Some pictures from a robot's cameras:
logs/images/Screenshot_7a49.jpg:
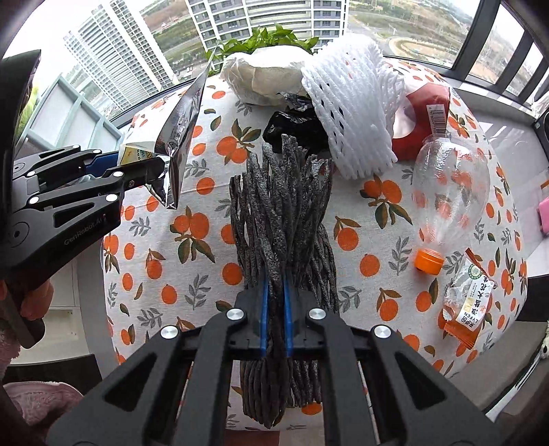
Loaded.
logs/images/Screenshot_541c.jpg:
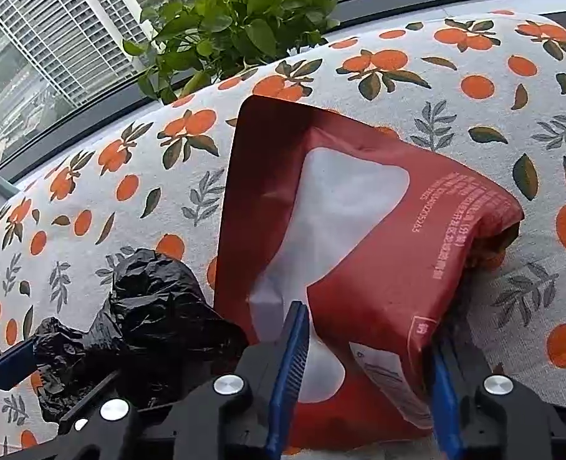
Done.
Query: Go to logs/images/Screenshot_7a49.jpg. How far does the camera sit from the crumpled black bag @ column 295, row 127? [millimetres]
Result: 175 mm.
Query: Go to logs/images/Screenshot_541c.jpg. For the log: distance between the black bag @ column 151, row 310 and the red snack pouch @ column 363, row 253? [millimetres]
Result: 100 mm.
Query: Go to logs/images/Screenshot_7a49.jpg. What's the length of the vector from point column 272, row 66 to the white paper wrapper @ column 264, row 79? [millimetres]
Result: 17 mm.
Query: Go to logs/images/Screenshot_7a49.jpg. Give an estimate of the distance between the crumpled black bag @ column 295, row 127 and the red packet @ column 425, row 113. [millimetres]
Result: 146 mm.
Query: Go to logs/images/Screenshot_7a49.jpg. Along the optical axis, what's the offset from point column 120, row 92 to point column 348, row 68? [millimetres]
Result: -799 mm.
